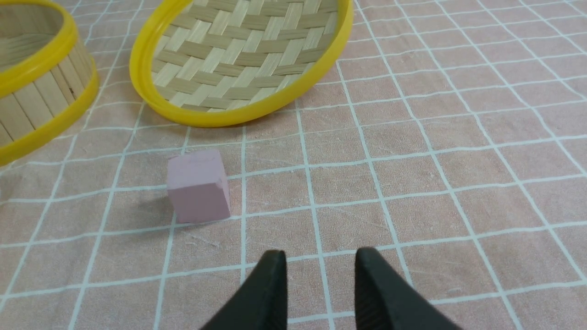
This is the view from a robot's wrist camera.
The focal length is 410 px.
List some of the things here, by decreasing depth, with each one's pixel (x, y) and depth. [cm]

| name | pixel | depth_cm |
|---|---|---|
| yellow woven basket | [203, 63] | 42.3 |
| yellow woven basket | [48, 78] | 35.5 |
| pink cube | [197, 188] | 26.3 |

